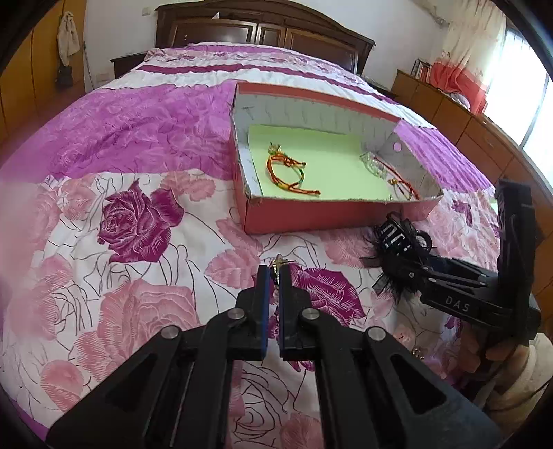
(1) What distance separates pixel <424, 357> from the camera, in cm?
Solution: I'd say 13.1 cm.
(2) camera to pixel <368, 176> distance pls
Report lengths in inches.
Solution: It's 11.3 in away.
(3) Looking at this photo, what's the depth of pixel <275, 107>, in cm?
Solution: I'd estimate 25.1 cm.
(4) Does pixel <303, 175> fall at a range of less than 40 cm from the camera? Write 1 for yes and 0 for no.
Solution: 1
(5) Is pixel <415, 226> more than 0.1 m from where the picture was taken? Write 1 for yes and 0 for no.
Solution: 1
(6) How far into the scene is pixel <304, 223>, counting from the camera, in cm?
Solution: It's about 18.7 cm away.
